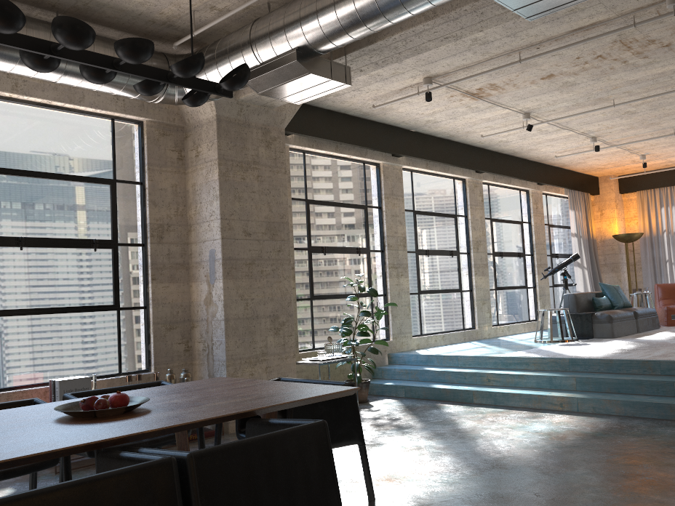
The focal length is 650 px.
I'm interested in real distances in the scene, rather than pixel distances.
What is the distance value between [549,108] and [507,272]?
3.77m

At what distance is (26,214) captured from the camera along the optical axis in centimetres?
569

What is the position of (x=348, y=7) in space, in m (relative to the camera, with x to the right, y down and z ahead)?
(0.07, -1.74, 4.57)

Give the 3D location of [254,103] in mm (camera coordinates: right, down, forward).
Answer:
(-859, -1556, 6722)

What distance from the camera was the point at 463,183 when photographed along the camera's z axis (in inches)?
428

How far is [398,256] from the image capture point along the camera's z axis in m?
9.32

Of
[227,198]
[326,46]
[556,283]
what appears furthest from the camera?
[556,283]

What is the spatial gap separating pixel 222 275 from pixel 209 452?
413cm

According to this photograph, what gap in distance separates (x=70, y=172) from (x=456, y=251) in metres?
6.36

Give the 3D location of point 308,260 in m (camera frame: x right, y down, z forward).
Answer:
(-0.37, 0.10, 8.10)

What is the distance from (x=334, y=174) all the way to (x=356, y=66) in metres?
2.87

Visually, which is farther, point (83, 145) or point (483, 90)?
point (483, 90)

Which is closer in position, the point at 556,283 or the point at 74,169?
the point at 74,169

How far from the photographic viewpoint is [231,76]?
379 centimetres

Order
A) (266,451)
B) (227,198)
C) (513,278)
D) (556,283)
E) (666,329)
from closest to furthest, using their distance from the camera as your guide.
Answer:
(266,451) < (227,198) < (666,329) < (513,278) < (556,283)

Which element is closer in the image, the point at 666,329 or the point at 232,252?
the point at 232,252

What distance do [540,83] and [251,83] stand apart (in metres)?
3.84

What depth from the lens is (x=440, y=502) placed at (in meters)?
3.87

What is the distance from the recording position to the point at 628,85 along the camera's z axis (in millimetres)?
7862

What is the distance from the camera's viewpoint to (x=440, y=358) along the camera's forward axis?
8.33 meters

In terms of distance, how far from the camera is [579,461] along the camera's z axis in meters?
4.59

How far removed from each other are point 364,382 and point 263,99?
135 inches

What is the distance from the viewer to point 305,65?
5104mm
